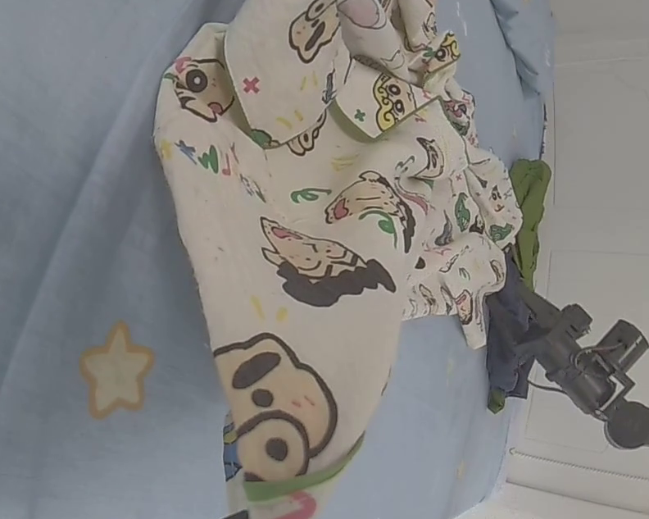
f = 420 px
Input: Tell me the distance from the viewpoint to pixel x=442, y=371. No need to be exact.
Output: About 49 centimeters.
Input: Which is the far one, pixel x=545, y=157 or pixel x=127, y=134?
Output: Pixel x=545, y=157.
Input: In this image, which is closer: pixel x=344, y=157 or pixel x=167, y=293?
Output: Pixel x=167, y=293.
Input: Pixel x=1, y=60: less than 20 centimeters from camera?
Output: Yes.
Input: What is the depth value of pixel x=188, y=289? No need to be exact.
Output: About 18 centimeters.
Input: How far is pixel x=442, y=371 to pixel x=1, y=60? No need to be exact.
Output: About 50 centimeters.
